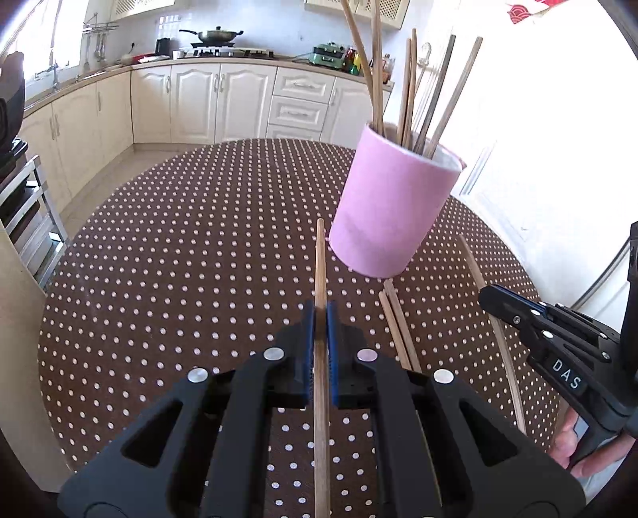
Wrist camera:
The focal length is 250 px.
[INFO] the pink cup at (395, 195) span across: 72 millimeters
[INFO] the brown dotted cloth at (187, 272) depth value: 162 millimeters
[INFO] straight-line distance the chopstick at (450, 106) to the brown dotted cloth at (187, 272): 251 millimeters
